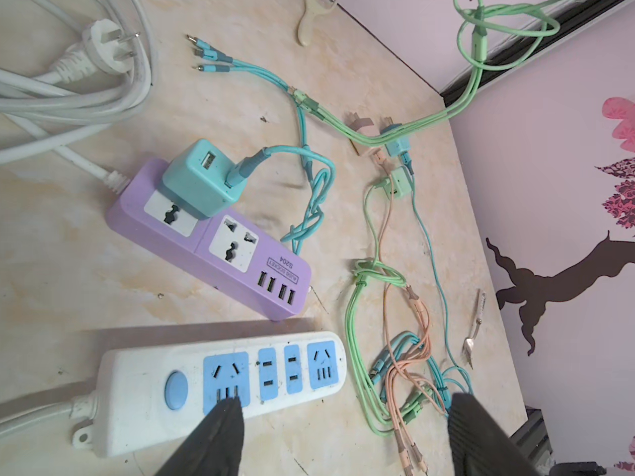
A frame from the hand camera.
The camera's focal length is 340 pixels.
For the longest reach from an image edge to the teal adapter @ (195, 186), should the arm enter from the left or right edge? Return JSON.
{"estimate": "right"}
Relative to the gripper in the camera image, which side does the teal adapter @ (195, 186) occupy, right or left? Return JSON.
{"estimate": "left"}
